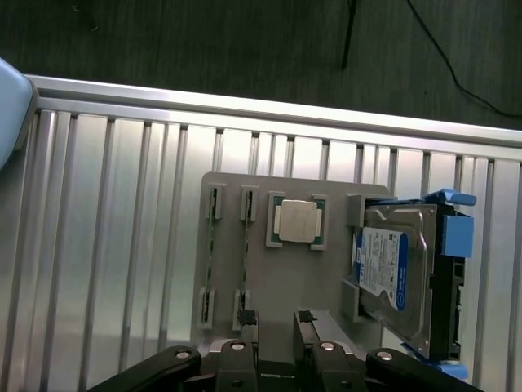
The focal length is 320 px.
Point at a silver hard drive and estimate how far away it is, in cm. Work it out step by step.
Pixel: (391, 270)
Opposite edges: (392, 331), (398, 204)
Size in the image = √((398 - 392)² + (331 - 204)²) = 127 px
Real size ≈ 10.0 cm
Distance = focal length × real size / size in the image = 320 × 10.0 / 127 = 25.2 cm
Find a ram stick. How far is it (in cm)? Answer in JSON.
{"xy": [245, 261], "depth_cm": 34.2}
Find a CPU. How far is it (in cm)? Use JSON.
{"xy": [295, 221], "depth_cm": 33.7}
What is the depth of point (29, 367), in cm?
33.4
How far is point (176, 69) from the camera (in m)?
1.195
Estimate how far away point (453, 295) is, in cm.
20.8
